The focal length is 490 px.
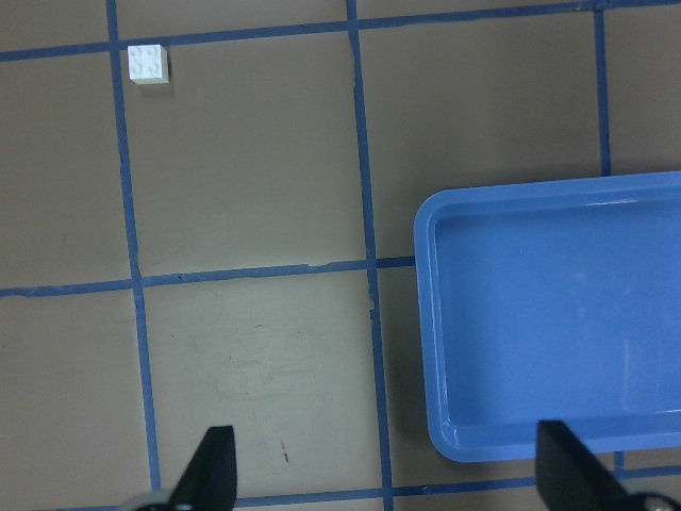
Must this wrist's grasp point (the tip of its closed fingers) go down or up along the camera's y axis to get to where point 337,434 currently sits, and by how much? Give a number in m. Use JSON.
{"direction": "down", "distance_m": 0.127}

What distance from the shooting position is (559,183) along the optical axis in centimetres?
46.9

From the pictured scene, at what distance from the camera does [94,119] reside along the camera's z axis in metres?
0.501

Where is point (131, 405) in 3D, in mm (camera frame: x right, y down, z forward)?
(-221, 154, 514)

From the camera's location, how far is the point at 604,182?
0.467m

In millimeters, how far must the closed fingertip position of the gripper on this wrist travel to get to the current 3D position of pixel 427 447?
385

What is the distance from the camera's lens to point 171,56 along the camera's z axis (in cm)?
49.7

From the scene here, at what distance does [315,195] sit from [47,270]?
11.33 inches

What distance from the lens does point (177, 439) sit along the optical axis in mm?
515

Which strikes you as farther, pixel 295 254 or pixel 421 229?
pixel 295 254

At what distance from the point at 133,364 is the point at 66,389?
0.076 meters

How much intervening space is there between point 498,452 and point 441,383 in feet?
0.280

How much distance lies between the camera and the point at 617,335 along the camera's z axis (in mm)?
502

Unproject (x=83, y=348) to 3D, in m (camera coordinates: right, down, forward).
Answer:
(-0.270, 0.095, 0.512)

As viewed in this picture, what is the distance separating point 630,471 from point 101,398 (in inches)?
21.85

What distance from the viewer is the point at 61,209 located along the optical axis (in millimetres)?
506

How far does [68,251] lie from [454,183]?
402 mm

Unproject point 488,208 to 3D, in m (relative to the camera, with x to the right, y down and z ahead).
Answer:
(0.144, -0.049, 0.488)

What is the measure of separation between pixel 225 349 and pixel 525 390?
31.1 centimetres

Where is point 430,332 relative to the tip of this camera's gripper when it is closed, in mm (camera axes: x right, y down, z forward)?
(72, 15, 316)

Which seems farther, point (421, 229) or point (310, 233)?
point (310, 233)

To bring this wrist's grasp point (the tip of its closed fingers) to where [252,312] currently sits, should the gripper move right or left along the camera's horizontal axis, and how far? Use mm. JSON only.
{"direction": "left", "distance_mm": 106}

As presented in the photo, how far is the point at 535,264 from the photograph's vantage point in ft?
1.640

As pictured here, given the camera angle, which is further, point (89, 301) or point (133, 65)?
point (89, 301)

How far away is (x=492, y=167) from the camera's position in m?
0.498
